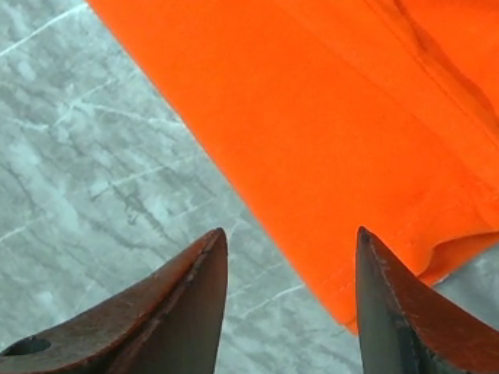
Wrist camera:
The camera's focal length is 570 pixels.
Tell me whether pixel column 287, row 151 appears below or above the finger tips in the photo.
Above.
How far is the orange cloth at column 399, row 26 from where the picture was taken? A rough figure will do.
8 in.
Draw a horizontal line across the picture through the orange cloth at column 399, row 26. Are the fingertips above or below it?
Below.
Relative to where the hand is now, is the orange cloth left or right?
Right.
